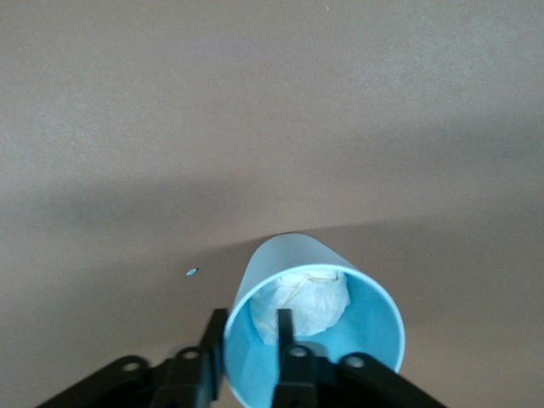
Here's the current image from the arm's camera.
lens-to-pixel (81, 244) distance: 21.0 centimeters
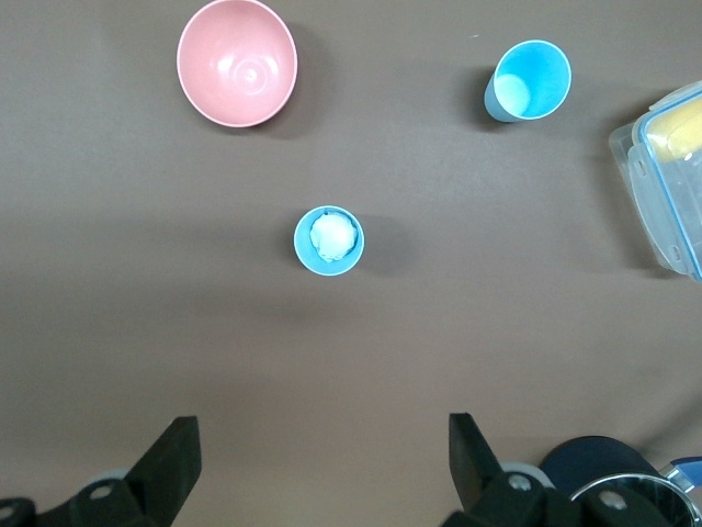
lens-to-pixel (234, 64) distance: 49.4 centimeters
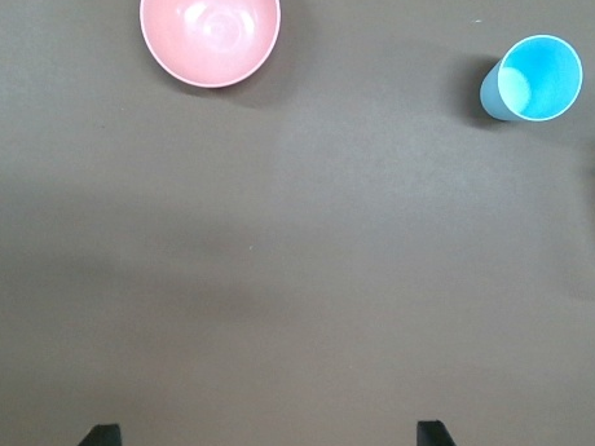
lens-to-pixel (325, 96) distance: 53.6 centimeters
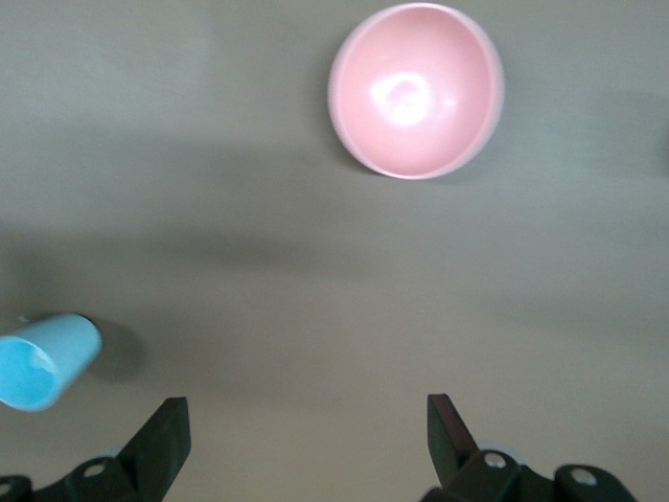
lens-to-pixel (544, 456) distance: 46.3 centimeters
